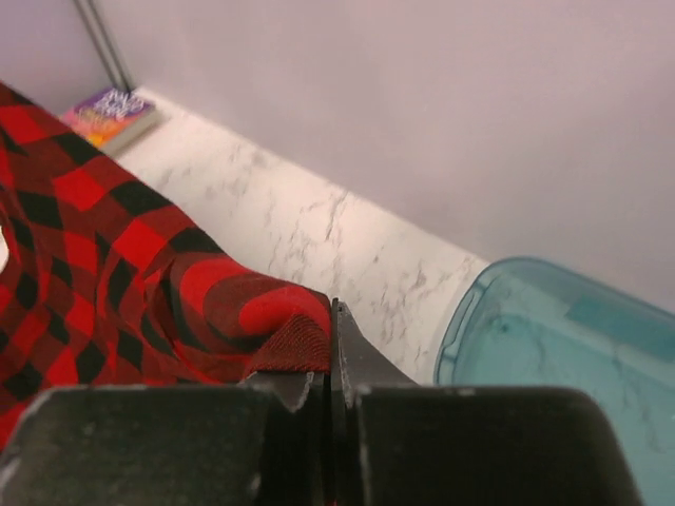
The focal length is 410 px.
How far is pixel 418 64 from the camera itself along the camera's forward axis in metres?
0.443

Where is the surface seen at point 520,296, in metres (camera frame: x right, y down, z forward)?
(0.249, 0.058, 0.554)

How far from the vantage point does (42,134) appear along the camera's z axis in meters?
0.299

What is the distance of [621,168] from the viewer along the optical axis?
39.6 centimetres

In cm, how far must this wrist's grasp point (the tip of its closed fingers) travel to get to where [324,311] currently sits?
1.9

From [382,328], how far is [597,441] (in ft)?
1.665

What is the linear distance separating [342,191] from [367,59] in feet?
0.744

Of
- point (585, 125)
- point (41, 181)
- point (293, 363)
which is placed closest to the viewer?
point (293, 363)

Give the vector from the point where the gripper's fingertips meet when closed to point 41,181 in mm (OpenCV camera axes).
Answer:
(-212, -73, 148)

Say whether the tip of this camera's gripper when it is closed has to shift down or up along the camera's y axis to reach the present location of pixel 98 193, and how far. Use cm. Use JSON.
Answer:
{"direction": "up", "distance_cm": 6.1}

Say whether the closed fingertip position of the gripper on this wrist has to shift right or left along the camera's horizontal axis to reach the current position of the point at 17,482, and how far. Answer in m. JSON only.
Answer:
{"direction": "left", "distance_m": 0.021}

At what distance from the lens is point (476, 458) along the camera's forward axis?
3.0 centimetres

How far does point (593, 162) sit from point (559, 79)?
0.093 m

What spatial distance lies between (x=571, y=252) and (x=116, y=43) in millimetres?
822

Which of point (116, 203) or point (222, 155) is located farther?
point (222, 155)

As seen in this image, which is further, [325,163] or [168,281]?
[325,163]

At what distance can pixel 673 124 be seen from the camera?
13.70 inches

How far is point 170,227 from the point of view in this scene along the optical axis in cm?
24.5

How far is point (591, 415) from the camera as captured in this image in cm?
3.3

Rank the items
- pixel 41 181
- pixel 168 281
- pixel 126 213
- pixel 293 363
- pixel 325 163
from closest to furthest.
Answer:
pixel 293 363
pixel 168 281
pixel 126 213
pixel 41 181
pixel 325 163

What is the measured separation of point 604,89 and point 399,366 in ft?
1.165

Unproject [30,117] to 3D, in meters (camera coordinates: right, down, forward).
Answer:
(-0.229, -0.102, 0.305)

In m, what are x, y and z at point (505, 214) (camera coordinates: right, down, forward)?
(0.213, -0.050, 0.516)

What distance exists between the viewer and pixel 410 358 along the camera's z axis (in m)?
0.509

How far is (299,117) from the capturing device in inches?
24.03

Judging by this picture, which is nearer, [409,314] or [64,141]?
[64,141]

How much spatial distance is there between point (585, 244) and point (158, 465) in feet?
1.779
